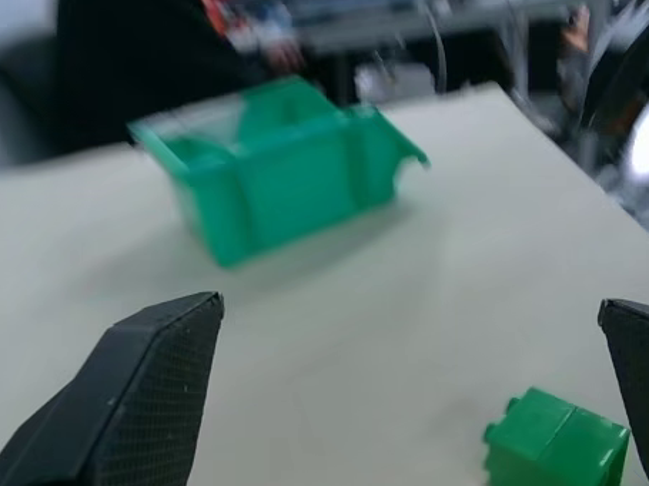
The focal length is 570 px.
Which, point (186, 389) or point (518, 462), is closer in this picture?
point (186, 389)

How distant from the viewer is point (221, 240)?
37.6 centimetres

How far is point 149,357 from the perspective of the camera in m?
0.07

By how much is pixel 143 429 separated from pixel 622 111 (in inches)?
8.28

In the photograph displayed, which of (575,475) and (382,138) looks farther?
(382,138)

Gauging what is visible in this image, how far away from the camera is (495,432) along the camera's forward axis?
19.3cm

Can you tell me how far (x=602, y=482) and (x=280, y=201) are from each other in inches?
10.33

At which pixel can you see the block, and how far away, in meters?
[556,462], 0.176 meters

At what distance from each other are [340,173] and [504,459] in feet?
0.79

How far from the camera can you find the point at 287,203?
0.38 m

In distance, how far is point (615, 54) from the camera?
203 mm

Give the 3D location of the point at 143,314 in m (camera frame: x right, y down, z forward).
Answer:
(-0.027, 0.011, 0.086)

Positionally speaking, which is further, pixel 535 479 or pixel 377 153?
pixel 377 153

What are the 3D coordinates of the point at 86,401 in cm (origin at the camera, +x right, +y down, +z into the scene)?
(-2.7, 1.8, 6.5)

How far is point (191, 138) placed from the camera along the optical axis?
0.44 meters

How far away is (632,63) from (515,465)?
5.96 inches

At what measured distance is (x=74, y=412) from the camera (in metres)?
0.06

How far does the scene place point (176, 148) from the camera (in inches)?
17.12
